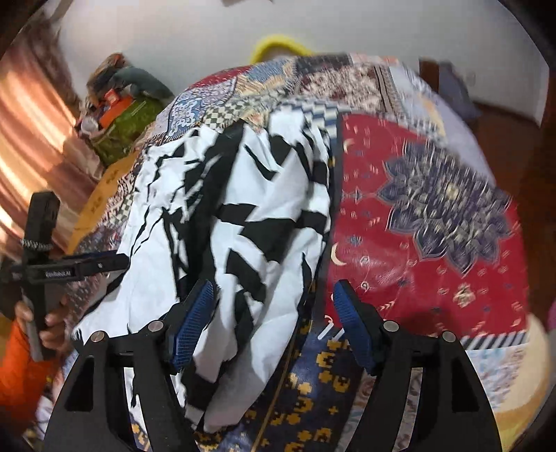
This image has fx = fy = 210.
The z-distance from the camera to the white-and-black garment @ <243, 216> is 15.1 cm.
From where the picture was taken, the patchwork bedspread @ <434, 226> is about 11.6 cm away.
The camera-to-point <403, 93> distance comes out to 30.0 cm.
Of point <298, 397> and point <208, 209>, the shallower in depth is point <298, 397>.
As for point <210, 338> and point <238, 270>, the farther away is point <238, 270>.
